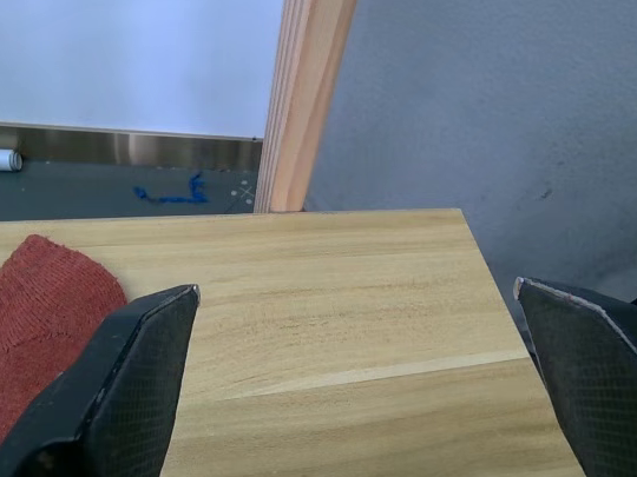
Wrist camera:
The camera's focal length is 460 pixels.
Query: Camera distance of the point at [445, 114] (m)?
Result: 0.628m
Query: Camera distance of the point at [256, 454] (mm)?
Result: 162mm
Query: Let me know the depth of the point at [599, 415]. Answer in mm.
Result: 76mm
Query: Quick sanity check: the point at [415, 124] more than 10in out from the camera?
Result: yep
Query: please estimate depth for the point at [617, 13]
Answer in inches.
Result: 18.3in
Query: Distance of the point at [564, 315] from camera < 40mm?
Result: nope
